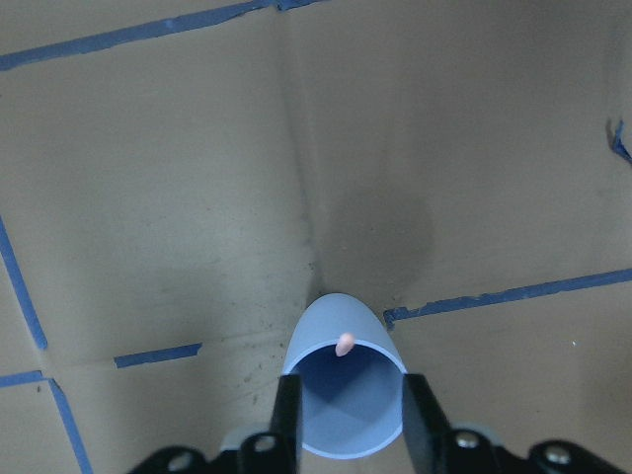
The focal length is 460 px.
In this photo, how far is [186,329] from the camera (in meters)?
0.365

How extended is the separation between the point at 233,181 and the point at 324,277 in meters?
0.101

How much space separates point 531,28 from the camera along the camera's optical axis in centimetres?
31.0

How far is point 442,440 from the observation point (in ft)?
0.381

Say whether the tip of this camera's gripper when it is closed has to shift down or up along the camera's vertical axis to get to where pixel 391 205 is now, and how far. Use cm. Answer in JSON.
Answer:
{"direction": "up", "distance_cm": 8.1}

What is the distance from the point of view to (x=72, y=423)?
15.24 inches

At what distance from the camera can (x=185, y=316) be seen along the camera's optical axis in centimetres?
36.3

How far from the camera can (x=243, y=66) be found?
0.316 meters

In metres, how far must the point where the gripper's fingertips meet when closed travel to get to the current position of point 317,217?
0.197

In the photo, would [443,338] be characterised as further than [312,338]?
Yes

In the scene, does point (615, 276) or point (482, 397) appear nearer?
point (615, 276)

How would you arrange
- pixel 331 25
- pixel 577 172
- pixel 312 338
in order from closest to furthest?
pixel 312 338, pixel 331 25, pixel 577 172

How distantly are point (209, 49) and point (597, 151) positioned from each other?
28.6 centimetres

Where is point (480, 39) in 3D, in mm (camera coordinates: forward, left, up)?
(311, -108, 133)

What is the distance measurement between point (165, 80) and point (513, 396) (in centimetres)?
36.7

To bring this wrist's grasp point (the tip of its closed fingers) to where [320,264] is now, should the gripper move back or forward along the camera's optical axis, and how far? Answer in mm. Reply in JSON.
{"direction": "forward", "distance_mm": 192}

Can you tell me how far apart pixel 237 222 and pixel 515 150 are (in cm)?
21.1

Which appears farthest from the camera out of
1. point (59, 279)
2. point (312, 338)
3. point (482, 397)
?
point (482, 397)

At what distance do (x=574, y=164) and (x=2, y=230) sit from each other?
431 millimetres

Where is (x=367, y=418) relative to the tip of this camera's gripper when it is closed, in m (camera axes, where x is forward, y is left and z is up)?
(0.138, -0.019, -0.060)

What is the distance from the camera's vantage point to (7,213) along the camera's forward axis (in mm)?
343

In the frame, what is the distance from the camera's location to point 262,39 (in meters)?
0.312

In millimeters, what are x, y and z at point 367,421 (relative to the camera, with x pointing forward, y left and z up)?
(295, -30, -121)

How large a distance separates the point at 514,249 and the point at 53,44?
0.363 m

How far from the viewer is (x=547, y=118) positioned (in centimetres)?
32.4

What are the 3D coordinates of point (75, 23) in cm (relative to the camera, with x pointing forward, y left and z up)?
(31.0, 16.8, 14.4)

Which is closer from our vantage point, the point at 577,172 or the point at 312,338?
the point at 312,338
